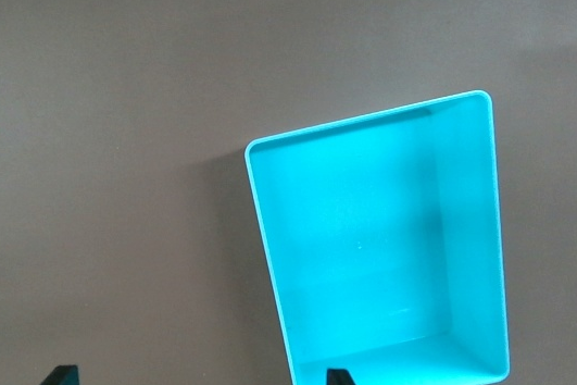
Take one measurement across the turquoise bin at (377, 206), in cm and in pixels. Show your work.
Real size ≈ 25.8 cm
Edge pixels: (272, 282), (500, 233)
Apparent size = √((500 - 272)² + (282 - 233)²) = 233 px
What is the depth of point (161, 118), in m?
0.488
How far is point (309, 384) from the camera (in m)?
0.526
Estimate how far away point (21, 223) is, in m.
0.510
